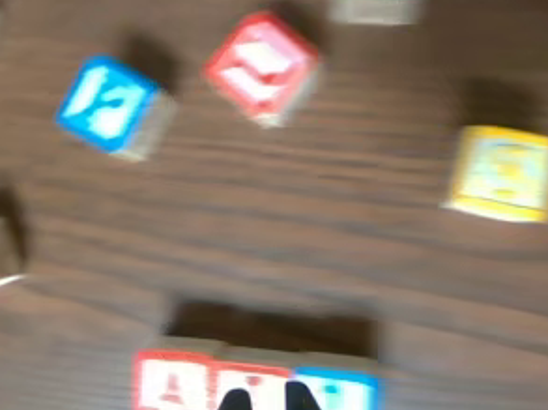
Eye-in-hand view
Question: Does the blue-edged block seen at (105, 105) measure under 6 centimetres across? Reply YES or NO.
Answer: YES

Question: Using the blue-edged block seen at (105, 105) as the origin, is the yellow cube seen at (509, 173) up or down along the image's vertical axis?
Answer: Down

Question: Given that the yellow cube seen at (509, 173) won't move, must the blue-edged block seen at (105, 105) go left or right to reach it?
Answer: Right

